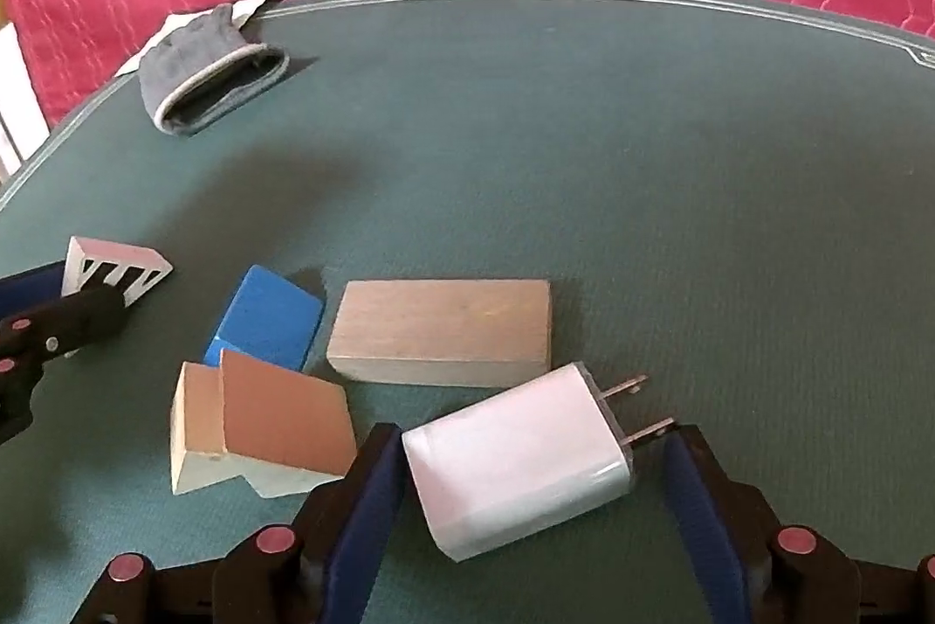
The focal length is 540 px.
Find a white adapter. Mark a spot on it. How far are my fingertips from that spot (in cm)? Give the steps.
Where the fingertips would meet: pixel (537, 440), depth ≈ 12.9 cm
White adapter: pixel (533, 456), depth ≈ 10.7 cm
Ahead = object depth - fingertip depth = 10.7 - 12.9 = -2.2 cm
Right of the fingertips ≈ -0.1 cm
Down from the fingertips ≈ -0.3 cm
Distance = sqrt(ahead^2 + right^2 + down^2) = sqrt((-2.2)^2 + (-0.1)^2 + (-0.3)^2) = 2.2 cm
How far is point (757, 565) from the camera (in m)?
0.069
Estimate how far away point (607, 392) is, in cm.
13.8
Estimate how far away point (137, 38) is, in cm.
44.6
